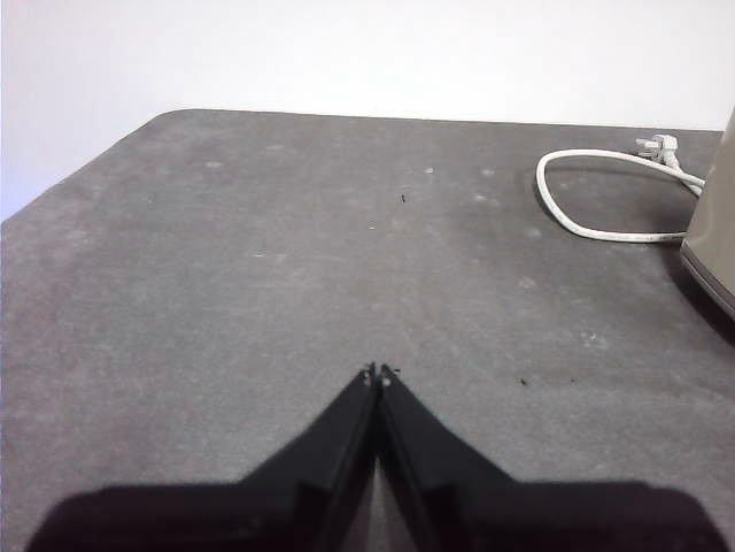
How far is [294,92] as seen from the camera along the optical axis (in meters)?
0.74

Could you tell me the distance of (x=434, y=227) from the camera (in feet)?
1.55

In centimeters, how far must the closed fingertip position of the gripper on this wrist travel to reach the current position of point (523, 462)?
16.1

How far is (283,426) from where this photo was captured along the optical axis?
275mm

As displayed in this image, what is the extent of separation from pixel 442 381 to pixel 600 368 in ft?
0.32

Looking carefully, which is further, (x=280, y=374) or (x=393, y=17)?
(x=393, y=17)

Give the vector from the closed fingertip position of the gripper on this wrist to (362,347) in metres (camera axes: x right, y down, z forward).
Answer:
(-0.008, 0.018, 0.196)

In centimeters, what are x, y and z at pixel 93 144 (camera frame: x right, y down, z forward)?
(-41.6, -19.5, 77.3)

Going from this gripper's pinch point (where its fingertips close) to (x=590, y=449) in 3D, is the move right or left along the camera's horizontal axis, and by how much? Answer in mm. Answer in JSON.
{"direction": "right", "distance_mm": 110}

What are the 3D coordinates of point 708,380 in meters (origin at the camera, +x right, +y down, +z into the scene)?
(0.199, 0.062, 0.313)

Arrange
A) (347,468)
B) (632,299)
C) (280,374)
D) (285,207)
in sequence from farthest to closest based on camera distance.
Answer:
1. (285,207)
2. (632,299)
3. (280,374)
4. (347,468)

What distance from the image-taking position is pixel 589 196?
1.785 ft

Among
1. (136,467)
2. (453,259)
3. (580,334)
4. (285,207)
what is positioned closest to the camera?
(136,467)

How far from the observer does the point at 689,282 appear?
0.40m

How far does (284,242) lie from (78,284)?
0.15m

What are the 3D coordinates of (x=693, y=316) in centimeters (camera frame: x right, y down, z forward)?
(22.2, 2.8, 36.7)

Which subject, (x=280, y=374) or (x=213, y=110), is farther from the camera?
(x=213, y=110)

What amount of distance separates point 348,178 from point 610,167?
30.9 centimetres

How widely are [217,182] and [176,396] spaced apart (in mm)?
304

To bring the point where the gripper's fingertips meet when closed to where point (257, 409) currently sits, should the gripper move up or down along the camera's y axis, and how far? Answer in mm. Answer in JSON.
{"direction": "down", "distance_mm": 46}

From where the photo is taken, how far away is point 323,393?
29.5 cm

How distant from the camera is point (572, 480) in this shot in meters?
0.25

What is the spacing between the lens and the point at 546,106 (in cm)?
75.4

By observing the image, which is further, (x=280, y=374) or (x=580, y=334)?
(x=580, y=334)

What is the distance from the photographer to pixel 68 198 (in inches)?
19.66

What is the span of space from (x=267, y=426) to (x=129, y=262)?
0.21 metres

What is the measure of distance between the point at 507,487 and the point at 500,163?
23.39 inches
